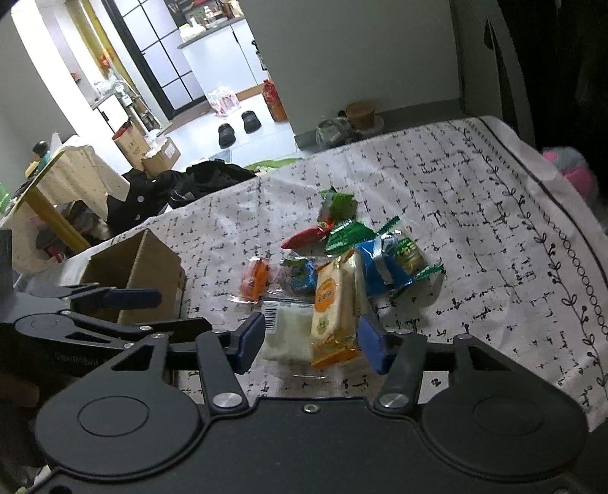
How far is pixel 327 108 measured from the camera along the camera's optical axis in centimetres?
126.5

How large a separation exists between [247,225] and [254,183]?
0.302ft

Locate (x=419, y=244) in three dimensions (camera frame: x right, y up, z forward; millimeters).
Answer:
(118, 8, 298)

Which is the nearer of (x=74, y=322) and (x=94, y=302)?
(x=74, y=322)

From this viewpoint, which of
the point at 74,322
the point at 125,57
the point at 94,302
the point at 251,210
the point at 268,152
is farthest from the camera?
the point at 125,57

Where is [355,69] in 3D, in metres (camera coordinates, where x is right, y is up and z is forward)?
(0.200, 0.845, 1.112)

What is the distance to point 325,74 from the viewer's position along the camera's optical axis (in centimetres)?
112.8

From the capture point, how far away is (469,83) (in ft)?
3.438

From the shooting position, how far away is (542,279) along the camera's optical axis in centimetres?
21.7

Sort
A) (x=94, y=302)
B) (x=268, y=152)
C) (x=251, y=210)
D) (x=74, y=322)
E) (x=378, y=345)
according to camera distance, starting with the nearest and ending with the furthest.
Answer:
(x=378, y=345)
(x=74, y=322)
(x=94, y=302)
(x=251, y=210)
(x=268, y=152)

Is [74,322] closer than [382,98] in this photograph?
Yes

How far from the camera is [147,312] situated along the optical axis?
29.3 centimetres

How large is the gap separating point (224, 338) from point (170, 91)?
11.058 feet

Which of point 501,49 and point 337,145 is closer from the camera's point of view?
point 501,49

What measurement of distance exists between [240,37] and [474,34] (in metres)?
1.838

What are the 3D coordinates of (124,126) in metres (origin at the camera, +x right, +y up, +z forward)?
(-1.334, 0.894, 1.559)

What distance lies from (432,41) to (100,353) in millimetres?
1512

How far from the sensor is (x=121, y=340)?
0.368ft

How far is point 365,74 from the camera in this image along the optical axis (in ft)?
3.716

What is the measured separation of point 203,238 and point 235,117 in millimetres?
1910

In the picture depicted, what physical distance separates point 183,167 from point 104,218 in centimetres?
77.0

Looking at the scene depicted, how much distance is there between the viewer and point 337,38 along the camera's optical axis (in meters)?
0.992

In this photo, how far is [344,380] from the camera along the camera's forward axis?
24.4cm
